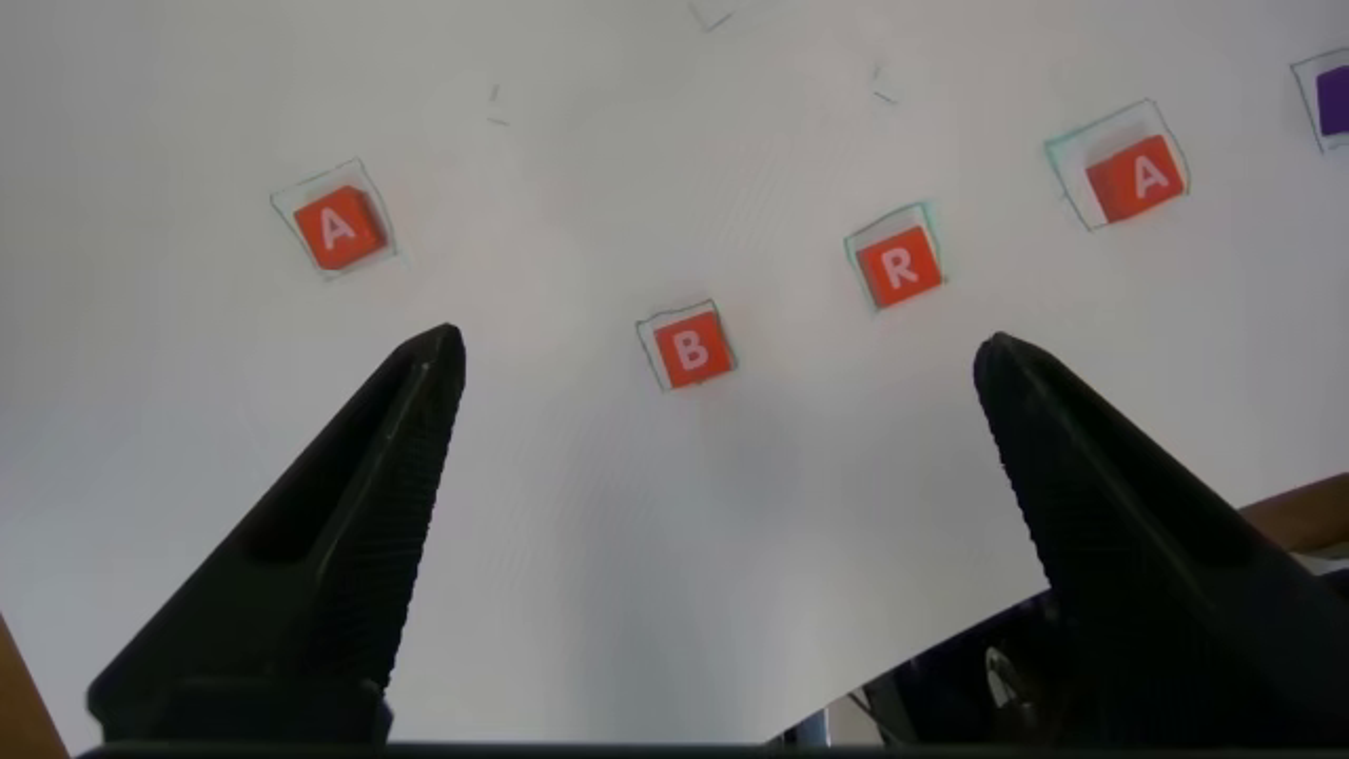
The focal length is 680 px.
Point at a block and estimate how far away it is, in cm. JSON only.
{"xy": [1135, 178], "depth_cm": 31.3}
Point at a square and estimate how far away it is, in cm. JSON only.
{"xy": [1126, 138], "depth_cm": 32.6}
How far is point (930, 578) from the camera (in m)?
0.343
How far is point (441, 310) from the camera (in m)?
0.334
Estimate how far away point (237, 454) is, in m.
0.340
